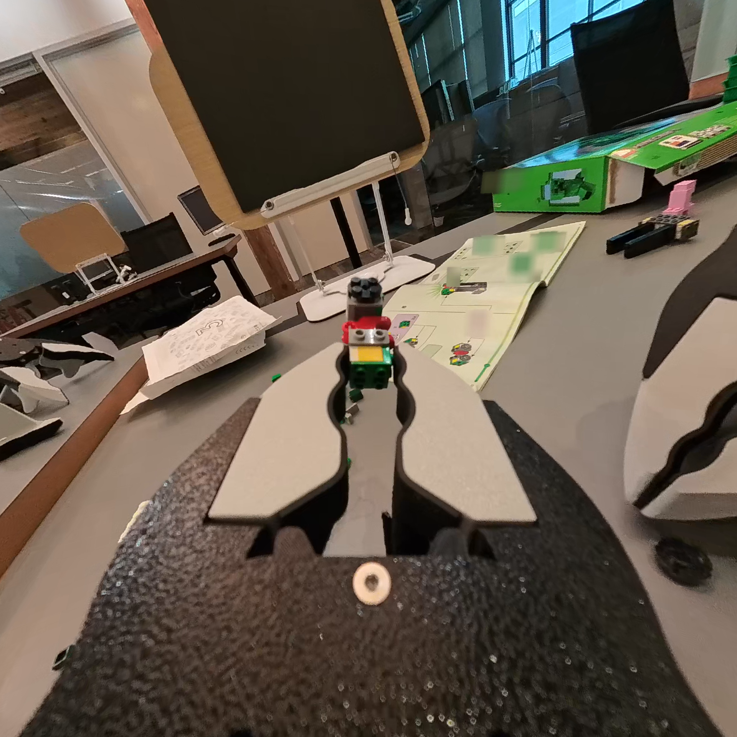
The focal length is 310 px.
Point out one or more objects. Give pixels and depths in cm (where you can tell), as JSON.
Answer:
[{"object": "grey table", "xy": [578, 379], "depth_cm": 21.9}, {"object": "green box", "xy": [558, 183], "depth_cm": 50.4}, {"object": "stand", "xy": [279, 99], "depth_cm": 41.7}, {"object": "paper bag", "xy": [207, 343], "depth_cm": 41.9}, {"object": "open instruction booklet", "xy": [478, 311]}]

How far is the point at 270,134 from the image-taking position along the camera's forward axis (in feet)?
1.39

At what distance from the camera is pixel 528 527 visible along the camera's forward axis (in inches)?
2.44

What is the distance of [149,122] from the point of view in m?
2.86

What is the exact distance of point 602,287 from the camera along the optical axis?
0.998 feet

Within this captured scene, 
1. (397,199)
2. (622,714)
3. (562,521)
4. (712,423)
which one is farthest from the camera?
(397,199)

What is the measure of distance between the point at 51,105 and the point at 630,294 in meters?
4.47

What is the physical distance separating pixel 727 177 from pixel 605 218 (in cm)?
15.8

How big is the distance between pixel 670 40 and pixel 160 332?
3.09m

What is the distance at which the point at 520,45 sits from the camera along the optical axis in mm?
4401

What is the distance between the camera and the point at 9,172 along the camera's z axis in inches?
111.35

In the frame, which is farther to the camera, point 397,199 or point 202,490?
point 397,199

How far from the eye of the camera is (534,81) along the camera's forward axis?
321.6 centimetres

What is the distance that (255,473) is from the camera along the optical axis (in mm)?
72

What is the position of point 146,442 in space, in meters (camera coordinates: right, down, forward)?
(-0.244, 0.081, 0.340)

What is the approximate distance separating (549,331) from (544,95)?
4161 millimetres

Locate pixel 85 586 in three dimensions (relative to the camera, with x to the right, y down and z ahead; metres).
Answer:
(-0.191, 0.147, 0.208)

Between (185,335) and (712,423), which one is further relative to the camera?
(185,335)
